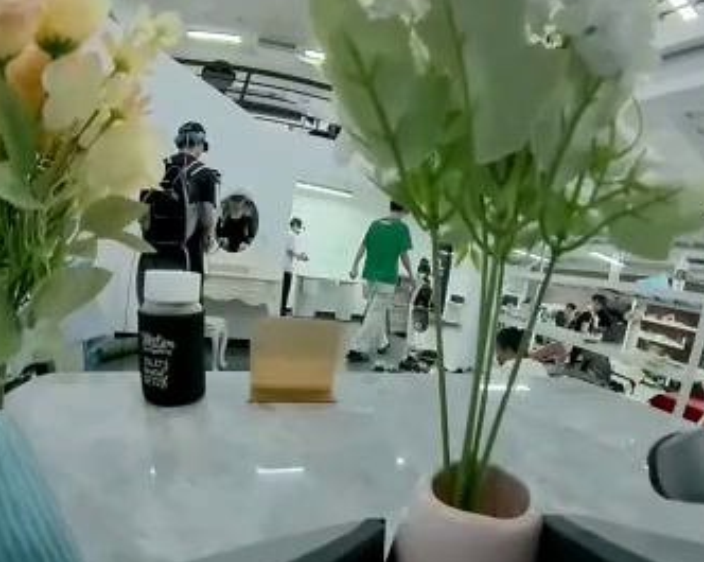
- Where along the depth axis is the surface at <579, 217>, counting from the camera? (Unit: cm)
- 9.1cm.
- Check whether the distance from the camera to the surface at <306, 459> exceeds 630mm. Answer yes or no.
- No.
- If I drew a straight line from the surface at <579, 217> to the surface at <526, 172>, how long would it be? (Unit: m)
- 0.026m.
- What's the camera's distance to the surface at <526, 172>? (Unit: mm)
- 87mm.
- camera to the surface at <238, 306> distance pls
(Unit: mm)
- 3102mm.
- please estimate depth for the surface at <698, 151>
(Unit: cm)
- 160.7cm.
